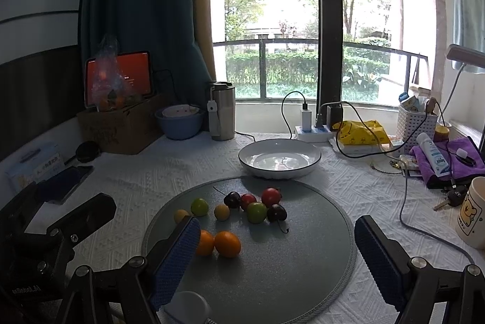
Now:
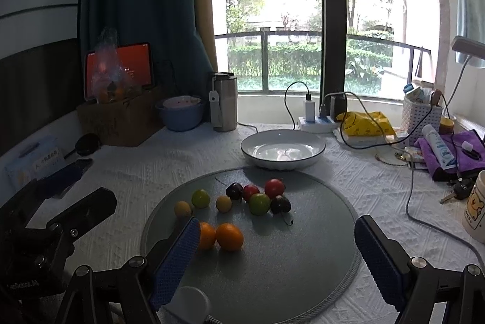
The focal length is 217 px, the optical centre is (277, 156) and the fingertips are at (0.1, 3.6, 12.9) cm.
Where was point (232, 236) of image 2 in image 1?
[230, 243]
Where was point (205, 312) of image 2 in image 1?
[204, 315]
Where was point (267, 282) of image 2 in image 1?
[264, 287]
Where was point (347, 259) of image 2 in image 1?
[341, 265]
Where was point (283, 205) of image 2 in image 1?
[280, 213]
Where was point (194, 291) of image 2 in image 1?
[193, 295]
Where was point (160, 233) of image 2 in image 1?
[160, 240]
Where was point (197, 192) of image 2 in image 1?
[196, 201]
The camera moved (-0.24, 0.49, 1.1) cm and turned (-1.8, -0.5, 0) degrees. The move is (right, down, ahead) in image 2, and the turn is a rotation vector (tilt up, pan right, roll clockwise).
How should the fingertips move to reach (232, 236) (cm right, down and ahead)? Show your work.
Match in image 1: (230, 243)
Lens distortion: small
With the camera's turn undone = (230, 243) rotated by (1.8, 0.5, 0) degrees = (233, 235)
Parallax in x = 233 - 232 = 1 px, too small to triangulate
Estimated depth ≈ 23.8 cm
Right of the camera ≈ -5.2 cm
Down from the camera ≈ 9.3 cm
Offset = (right, down, depth) - fingertips = (-5.2, 9.3, 23.8) - (0.1, 3.6, 12.9) = (-5.3, 5.7, 10.9) cm
Between the fingers? no
